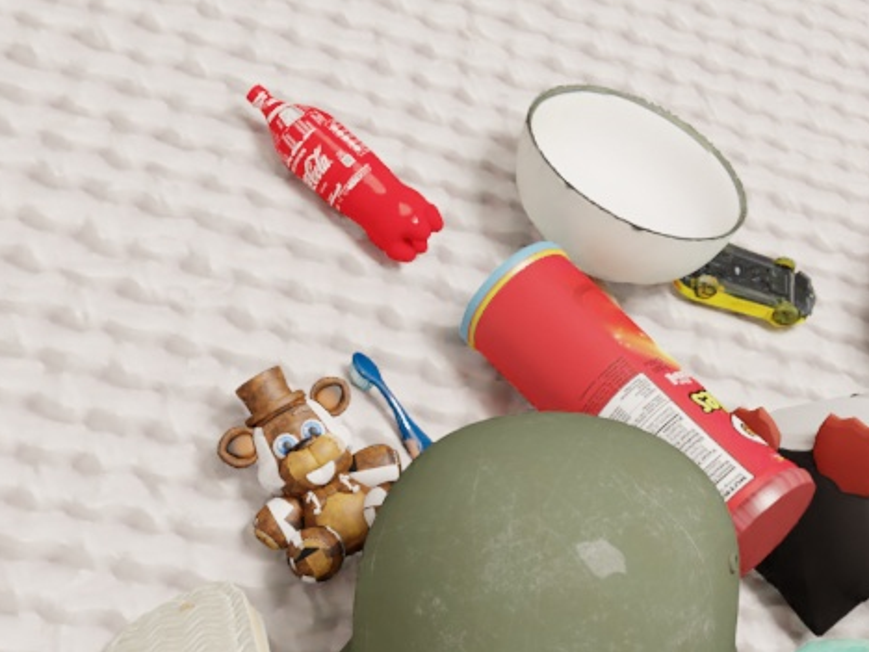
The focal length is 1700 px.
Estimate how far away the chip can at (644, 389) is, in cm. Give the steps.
Edges: (486, 278), (781, 542)
Real size across the line of sight ≈ 22.8 cm
Apparent size = √((781 - 486)² + (542 - 278)²) = 396 px
Distance = focal length × real size / apparent size = 1700 × 22.8 / 396 = 97.9 cm
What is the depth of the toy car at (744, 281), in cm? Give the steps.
Edges: (681, 278), (808, 316)
Real size across the line of sight ≈ 8.9 cm
Apparent size = √((808 - 681)² + (316 - 278)²) = 133 px
Distance = focal length × real size / apparent size = 1700 × 8.9 / 133 = 113.8 cm
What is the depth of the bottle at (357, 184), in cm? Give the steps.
Edges: (248, 89), (428, 245)
Real size across the line of sight ≈ 14.4 cm
Apparent size = √((428 - 248)² + (245 - 89)²) = 238 px
Distance = focal length × real size / apparent size = 1700 × 14.4 / 238 = 102.9 cm
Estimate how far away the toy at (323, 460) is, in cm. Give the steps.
Edges: (238, 388), (364, 544)
Real size across the line of sight ≈ 10.6 cm
Apparent size = √((364 - 238)² + (544 - 388)²) = 201 px
Distance = focal length × real size / apparent size = 1700 × 10.6 / 201 = 89.7 cm
